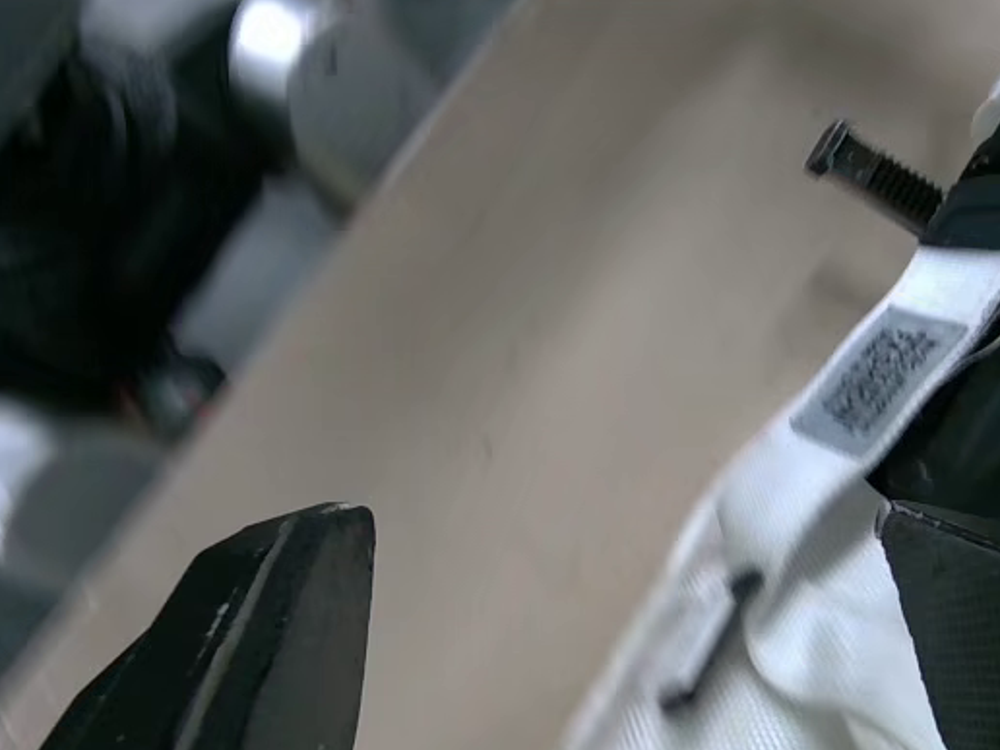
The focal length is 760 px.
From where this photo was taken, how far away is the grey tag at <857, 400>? Approx. 178 millimetres.
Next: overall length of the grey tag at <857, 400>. Approx. 37 millimetres.
